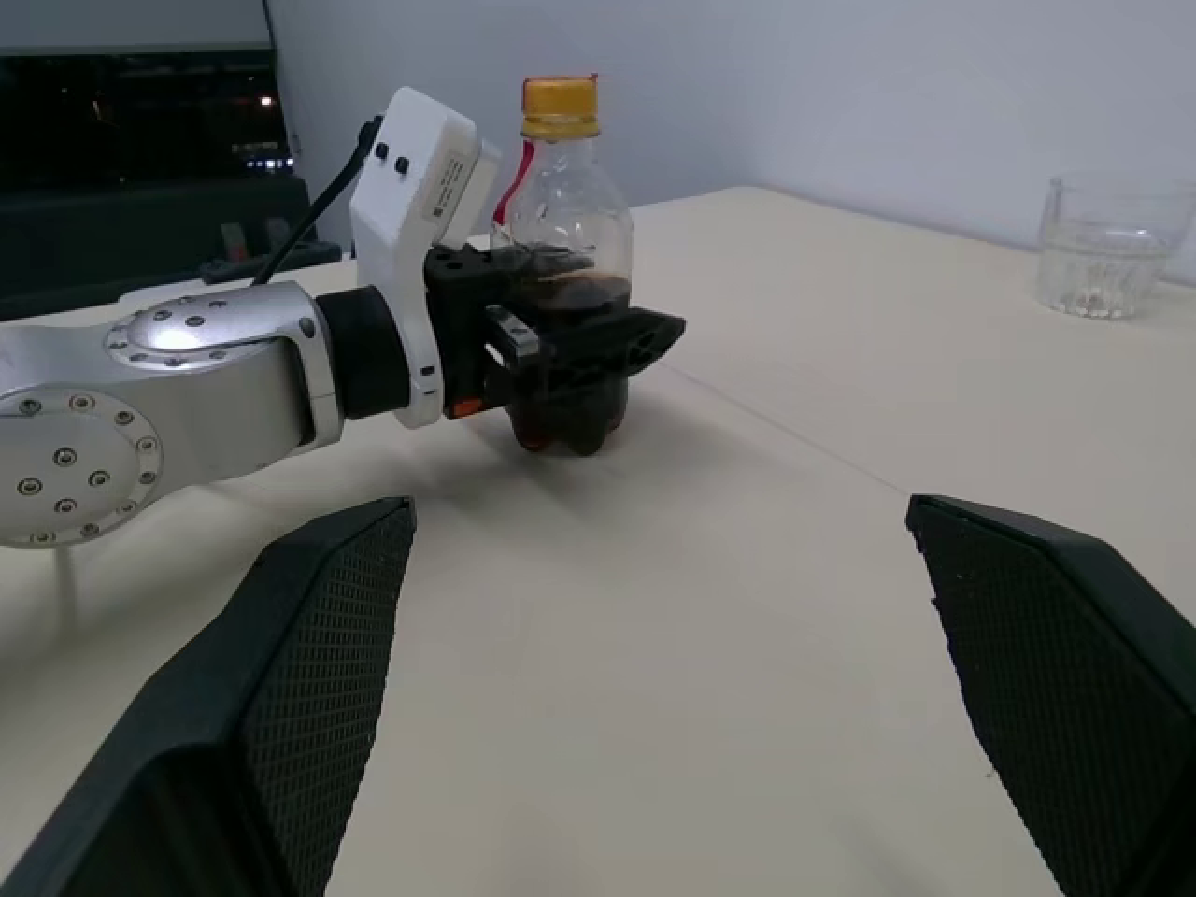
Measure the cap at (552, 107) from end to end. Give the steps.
Actual span ≈ 3.1 cm
Edge pixels: (523, 109), (597, 106)
Span in pixels = √((597 − 523)² + (109 − 106)²) = 74 px
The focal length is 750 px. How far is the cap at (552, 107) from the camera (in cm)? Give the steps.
Distance from the camera = focal length × actual span ÷ span in pixels = 750 × 3.1 ÷ 74 = 31.4 cm
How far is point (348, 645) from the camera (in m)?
0.077
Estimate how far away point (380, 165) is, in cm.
25.9
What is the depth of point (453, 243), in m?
0.268
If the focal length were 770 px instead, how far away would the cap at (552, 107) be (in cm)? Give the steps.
Distance from the camera = focal length × actual span ÷ span in pixels = 770 × 3.1 ÷ 74 = 32.3 cm
